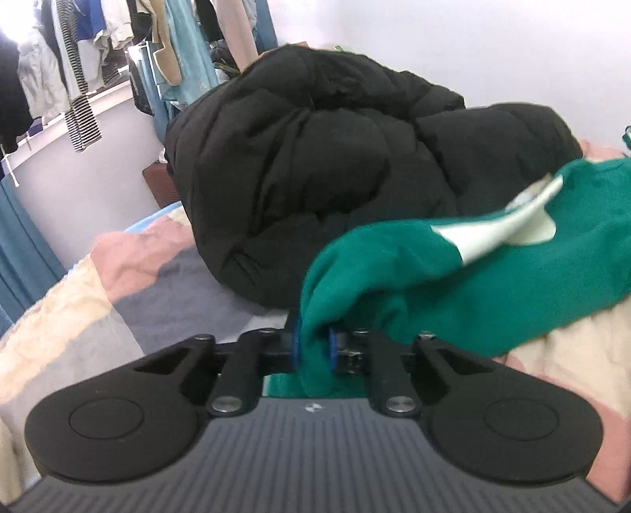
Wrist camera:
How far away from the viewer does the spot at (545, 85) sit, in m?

0.918 metres.

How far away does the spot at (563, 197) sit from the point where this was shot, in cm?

23.8 centimetres.

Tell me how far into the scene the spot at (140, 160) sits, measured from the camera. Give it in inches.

60.9 inches.

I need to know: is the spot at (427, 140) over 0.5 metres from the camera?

No.

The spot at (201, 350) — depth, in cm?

8.2 centimetres.

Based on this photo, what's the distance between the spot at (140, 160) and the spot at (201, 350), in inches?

75.8 inches.

